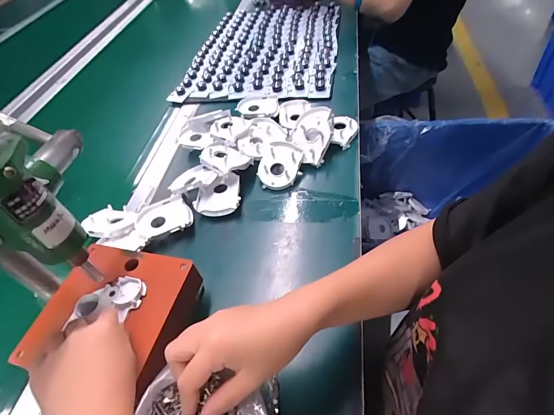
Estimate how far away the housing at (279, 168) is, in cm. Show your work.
Opposite edges: (278, 141), (278, 190)
Physical size ≈ 8.2 cm
Size in pixels = 190 − 141 = 49 px
Focal length ≈ 340 px
Distance = focal length × physical size ÷ size in pixels = 340 × 8.2 ÷ 49 = 56.9 cm
